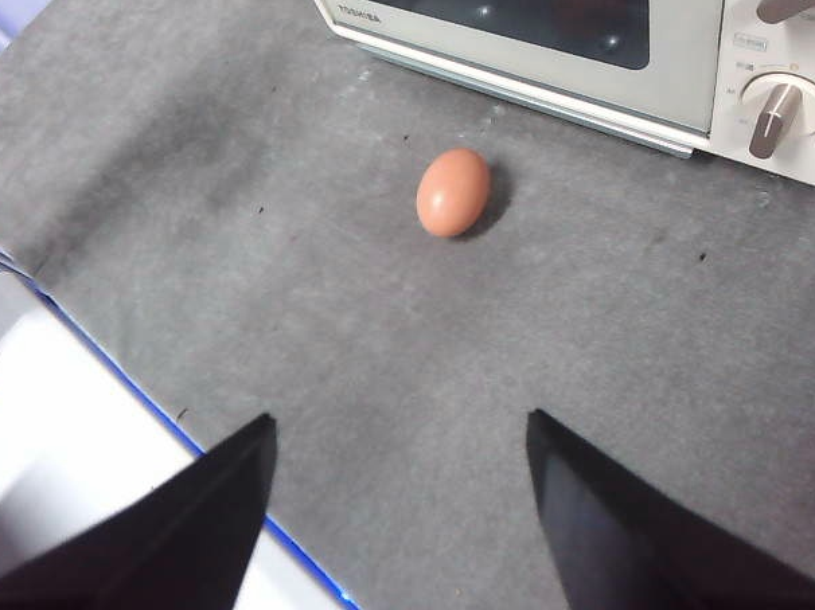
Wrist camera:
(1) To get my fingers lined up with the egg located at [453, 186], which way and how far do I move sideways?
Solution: right by 0.032 meters
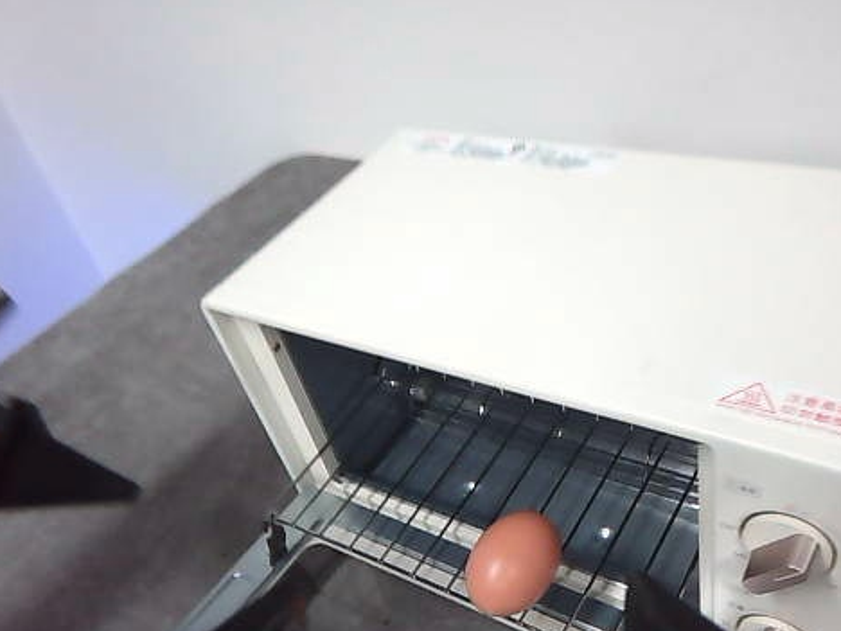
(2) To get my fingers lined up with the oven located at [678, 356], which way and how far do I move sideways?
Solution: right by 0.091 meters
